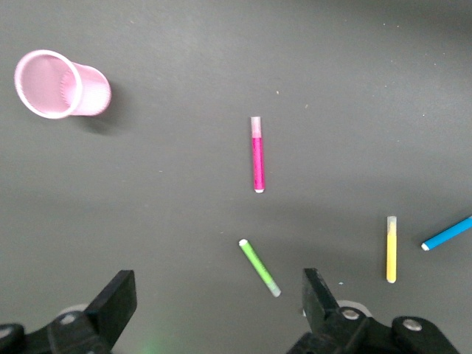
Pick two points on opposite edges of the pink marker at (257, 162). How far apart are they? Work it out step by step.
True size ≈ 13.3 cm
Opposite edges: (256, 116), (259, 192)
Size in pixels = √((259 - 256)² + (192 - 116)²) = 76 px
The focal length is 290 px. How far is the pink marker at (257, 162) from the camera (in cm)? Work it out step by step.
Distance = focal length × true size / size in pixels = 290 × 13.3 / 76 = 50.8 cm
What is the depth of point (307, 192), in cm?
51.8
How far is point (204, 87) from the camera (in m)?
0.48
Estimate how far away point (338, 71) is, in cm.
47.3
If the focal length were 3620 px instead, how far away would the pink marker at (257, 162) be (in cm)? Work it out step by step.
Distance = focal length × true size / size in pixels = 3620 × 13.3 / 76 = 633.5 cm
